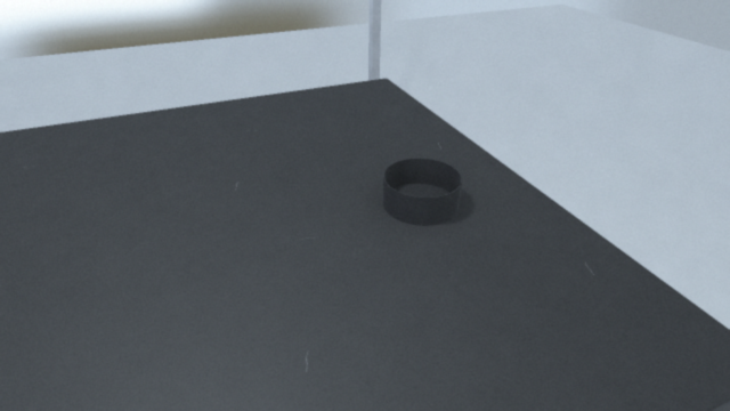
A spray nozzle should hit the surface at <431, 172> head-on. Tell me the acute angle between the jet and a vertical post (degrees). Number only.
90
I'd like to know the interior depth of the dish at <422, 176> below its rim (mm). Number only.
46
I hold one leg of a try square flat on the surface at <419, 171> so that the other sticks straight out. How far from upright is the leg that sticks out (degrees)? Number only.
90
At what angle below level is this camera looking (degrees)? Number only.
34
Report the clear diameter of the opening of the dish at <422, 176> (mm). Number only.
113
